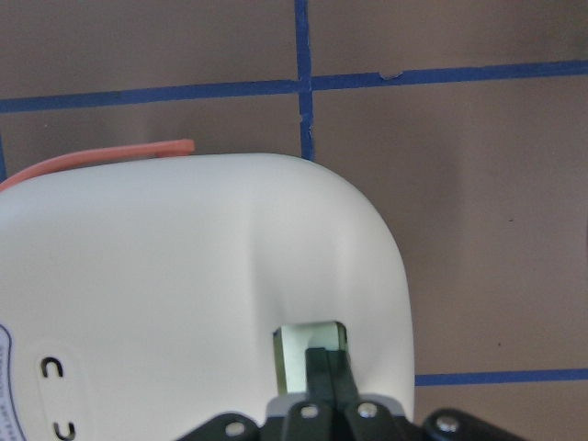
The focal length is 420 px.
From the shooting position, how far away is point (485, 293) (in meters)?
0.33

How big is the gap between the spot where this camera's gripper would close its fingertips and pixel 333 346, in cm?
1.4

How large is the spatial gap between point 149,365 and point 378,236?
122 mm

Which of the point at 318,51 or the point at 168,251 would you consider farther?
the point at 318,51

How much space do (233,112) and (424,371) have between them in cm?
25.3

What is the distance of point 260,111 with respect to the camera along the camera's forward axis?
31.4 cm

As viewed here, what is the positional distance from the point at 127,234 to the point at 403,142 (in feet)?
0.68

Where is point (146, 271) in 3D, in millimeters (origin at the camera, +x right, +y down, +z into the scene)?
(-70, 25, 195)

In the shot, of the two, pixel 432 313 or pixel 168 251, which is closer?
pixel 168 251

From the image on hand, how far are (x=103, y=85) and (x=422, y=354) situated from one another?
1.055 feet

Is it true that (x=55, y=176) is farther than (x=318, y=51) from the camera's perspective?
No

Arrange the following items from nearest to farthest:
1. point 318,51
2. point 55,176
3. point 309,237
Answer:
point 309,237
point 55,176
point 318,51

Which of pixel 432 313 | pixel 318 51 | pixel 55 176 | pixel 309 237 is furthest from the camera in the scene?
pixel 432 313

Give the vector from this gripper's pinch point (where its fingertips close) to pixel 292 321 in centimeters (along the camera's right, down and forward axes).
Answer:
(-1.4, -1.4, 2.8)

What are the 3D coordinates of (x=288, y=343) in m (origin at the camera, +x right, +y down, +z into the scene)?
(-0.005, 0.052, 0.176)

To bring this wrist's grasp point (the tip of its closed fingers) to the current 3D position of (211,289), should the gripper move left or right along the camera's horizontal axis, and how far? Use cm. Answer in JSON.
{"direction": "left", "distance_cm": 5.1}

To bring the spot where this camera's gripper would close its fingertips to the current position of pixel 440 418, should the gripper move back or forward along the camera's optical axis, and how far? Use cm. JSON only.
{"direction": "back", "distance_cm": 5.3}

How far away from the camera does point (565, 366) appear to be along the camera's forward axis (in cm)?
33.9

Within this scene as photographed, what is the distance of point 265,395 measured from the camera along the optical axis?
0.19 meters

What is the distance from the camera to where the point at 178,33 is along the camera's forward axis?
0.31 m

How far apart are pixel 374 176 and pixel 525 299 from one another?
15.3cm

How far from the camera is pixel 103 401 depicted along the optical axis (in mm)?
199

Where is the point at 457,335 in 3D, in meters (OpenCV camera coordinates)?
(0.126, 0.094, 0.338)

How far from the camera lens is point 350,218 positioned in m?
0.19

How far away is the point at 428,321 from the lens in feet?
1.10

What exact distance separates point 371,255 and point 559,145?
0.21 meters

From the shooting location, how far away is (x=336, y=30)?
0.30 meters
